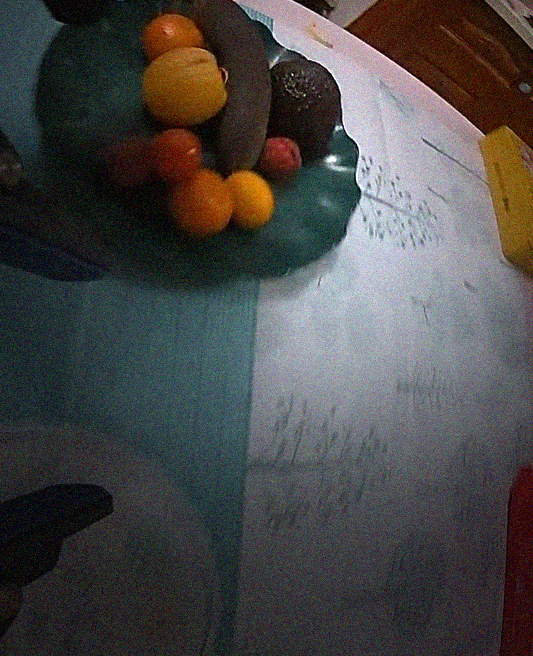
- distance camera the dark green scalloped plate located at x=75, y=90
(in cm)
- 24.9 cm.
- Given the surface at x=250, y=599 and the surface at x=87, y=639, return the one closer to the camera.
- The closer one is the surface at x=87, y=639.
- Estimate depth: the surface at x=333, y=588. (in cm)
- Estimated at 28.8 cm.
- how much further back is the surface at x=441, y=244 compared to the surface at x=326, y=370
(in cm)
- 11.7 cm, approximately.
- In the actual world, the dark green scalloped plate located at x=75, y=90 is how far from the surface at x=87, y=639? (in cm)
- Roughly 31.2 cm.
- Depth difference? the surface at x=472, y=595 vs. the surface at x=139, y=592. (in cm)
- Roughly 15.1 cm farther from the camera.
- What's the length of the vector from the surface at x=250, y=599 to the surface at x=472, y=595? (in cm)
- I'd say 25.2 cm.
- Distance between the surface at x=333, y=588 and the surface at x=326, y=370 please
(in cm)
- About 14.9 cm apart.
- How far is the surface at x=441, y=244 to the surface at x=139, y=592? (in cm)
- Best guess: 39.1 cm.
